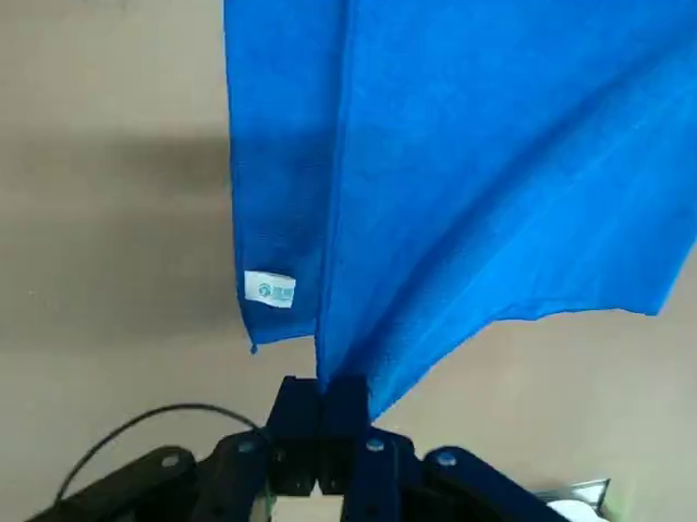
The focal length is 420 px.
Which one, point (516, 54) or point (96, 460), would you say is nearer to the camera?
point (516, 54)

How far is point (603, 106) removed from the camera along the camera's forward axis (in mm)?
267

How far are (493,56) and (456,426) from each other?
0.310m

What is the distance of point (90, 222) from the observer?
249mm

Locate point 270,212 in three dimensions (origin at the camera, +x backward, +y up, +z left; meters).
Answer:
(-0.262, 0.033, 0.051)

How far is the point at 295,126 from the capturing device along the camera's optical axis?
0.244 metres

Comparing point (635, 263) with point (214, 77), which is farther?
point (635, 263)

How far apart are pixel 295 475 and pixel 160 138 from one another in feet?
0.662

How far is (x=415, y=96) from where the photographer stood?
0.813ft

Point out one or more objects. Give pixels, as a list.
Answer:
- blue towel [490,163]

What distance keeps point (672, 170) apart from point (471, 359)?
0.203m

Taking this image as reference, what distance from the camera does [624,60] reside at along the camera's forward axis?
26.1cm

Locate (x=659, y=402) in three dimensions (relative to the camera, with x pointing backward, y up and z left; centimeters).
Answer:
(-43.7, -14.4, -32.2)

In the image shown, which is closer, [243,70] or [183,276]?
[243,70]

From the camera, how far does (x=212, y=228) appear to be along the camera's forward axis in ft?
0.868

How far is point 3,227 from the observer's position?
241 mm

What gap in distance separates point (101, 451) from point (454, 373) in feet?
0.944

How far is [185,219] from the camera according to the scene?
0.850ft
